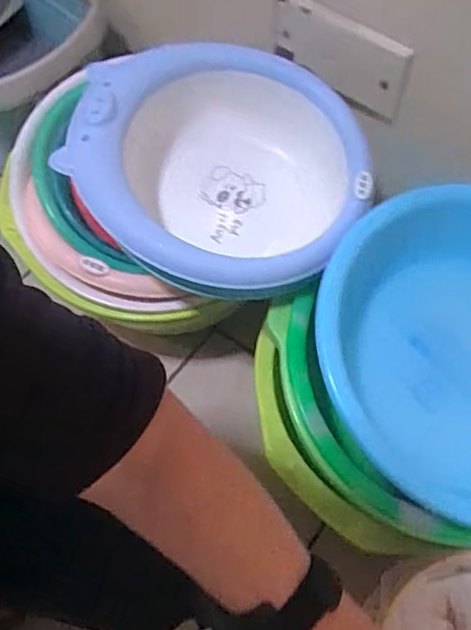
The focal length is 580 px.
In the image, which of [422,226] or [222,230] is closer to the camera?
[422,226]

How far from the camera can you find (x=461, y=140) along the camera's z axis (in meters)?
0.707

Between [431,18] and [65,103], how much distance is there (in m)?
0.396

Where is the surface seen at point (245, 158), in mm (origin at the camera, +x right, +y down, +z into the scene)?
(12, -191, 725)

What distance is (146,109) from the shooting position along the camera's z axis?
697 mm

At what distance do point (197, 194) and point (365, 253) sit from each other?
218mm

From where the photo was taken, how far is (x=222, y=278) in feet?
1.864

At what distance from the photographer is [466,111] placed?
67.3 centimetres

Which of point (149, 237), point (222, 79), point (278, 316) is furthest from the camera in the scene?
point (222, 79)

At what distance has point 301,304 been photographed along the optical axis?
0.619 meters

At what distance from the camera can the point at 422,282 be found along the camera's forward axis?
62.0 centimetres

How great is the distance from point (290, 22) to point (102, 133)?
0.256 m

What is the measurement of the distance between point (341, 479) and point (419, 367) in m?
0.161

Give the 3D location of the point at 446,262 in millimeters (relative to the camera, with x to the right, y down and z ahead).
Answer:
(221, -55, 610)

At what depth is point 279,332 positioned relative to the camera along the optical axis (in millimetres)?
622

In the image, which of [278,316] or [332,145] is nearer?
[278,316]

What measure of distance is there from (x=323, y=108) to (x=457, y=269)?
0.781 feet

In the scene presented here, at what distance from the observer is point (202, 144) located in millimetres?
720

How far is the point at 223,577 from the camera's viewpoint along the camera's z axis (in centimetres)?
31.8

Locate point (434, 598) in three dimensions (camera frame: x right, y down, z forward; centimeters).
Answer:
(21.6, 30.6, 61.5)

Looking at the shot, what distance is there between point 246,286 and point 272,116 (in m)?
0.242

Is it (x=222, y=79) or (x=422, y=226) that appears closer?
(x=422, y=226)

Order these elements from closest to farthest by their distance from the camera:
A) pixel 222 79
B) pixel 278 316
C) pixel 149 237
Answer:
pixel 149 237, pixel 278 316, pixel 222 79
